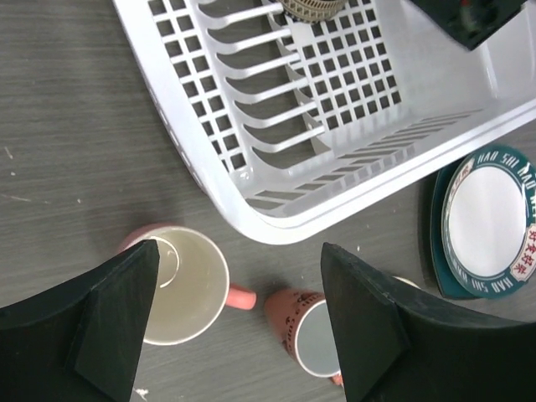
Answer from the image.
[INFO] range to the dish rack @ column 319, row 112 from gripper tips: 28.2 cm
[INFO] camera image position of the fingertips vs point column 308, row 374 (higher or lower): higher
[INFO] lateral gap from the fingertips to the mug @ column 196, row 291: 3.7 cm left
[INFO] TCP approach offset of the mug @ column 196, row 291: 5.5 cm
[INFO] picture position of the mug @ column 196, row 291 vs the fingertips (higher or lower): lower
